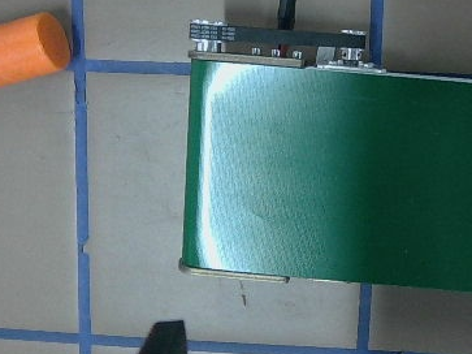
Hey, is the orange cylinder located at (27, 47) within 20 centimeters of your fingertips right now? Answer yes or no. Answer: no
